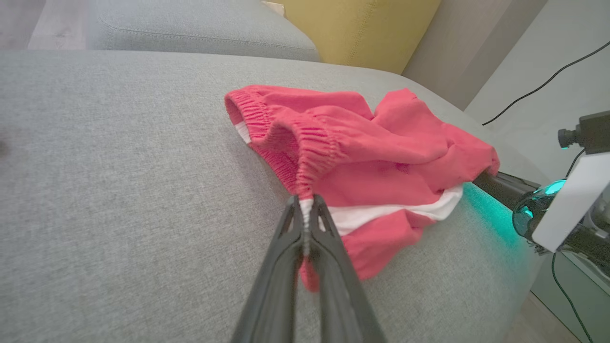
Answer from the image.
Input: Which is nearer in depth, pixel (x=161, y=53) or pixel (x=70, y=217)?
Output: Pixel (x=70, y=217).
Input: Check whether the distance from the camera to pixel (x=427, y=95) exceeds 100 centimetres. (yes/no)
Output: No.
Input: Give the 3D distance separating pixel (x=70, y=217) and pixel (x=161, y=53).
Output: Approximately 26.9 centimetres.
